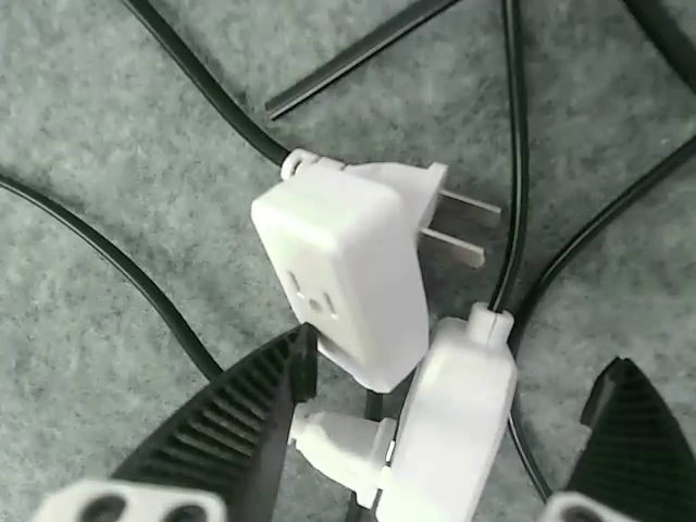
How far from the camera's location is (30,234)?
0.502ft

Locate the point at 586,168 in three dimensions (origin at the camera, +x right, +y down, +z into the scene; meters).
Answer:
(0.053, -0.022, 0.115)

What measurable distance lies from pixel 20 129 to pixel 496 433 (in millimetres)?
156

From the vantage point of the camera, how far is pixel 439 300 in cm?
13.0

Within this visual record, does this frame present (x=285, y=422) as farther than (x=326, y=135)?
No

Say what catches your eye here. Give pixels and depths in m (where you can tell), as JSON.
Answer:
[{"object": "grey carpet", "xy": [98, 326], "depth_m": 0.156}, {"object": "white plug", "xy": [451, 430], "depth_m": 0.104}, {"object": "black cords", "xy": [200, 77]}, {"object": "white socket block", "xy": [343, 262], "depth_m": 0.087}]

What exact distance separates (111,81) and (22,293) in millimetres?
76

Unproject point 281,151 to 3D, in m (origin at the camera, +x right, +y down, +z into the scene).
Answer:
(-0.020, -0.029, 0.128)

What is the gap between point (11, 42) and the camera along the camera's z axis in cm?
14.0

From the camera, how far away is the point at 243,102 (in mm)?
130

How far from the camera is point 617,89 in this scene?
110 mm

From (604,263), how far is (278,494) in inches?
4.63

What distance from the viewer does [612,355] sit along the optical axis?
12.4cm

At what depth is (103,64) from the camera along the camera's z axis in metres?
0.14

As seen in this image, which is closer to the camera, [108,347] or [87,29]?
[87,29]

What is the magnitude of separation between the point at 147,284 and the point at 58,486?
3.67 inches

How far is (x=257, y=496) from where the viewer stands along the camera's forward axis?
85mm

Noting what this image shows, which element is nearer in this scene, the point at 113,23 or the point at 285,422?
the point at 285,422
